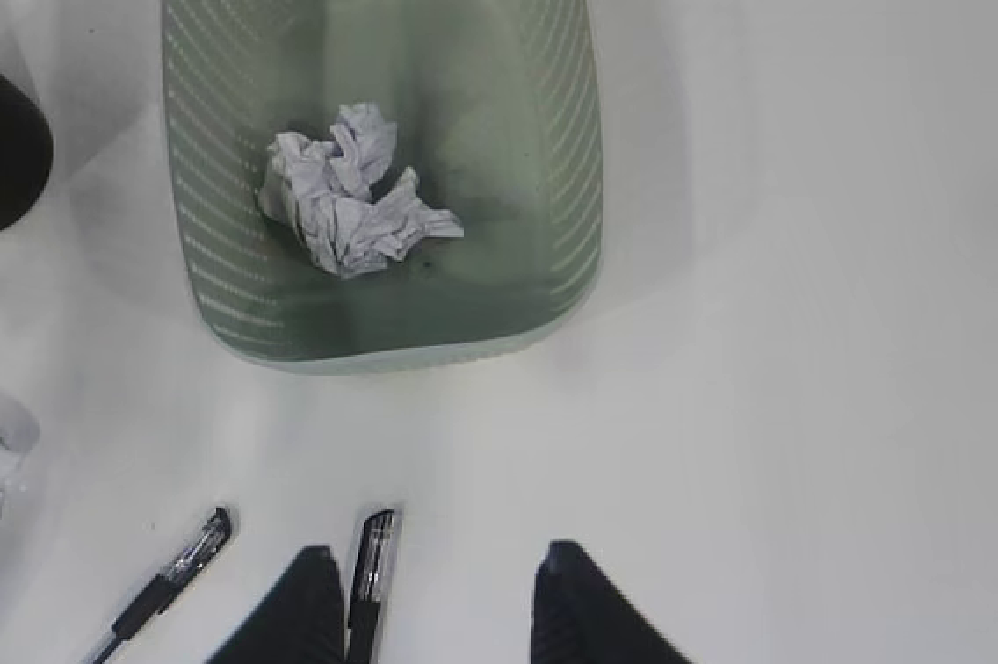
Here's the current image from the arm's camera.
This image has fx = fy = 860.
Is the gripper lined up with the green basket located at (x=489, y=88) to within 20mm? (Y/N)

N

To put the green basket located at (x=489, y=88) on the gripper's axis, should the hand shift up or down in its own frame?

Up

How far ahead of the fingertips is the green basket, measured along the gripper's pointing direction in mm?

Around 317mm

